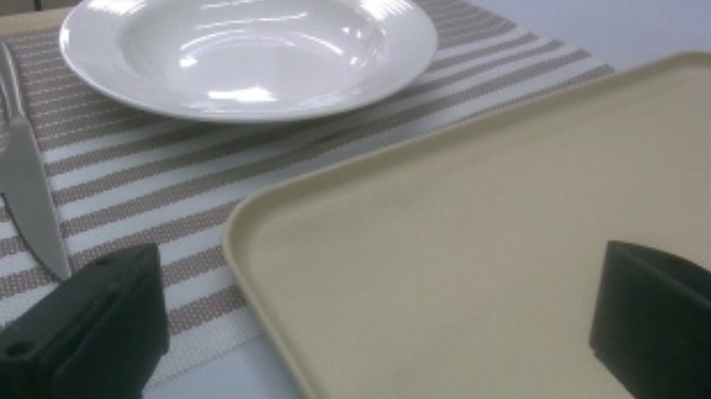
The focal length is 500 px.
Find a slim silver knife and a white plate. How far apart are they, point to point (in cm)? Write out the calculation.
Slim silver knife: pixel (21, 175), depth ~ 23.0 cm
White plate: pixel (209, 42), depth ~ 32.5 cm
Gap in the image plane ~ 11.8 cm
Depth gap = 32.5 - 23.0 = 9.5 cm
Distance = sqrt(gap in the image plane**2 + depth gap**2) = sqrt(11.8**2 + 9.5**2) = 15.1 cm
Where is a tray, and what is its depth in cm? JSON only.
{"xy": [416, 260], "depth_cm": 20.9}
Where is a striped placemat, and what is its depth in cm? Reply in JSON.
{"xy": [152, 175], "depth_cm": 23.8}
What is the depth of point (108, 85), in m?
0.233
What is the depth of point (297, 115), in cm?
21.9
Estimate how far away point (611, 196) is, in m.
0.247
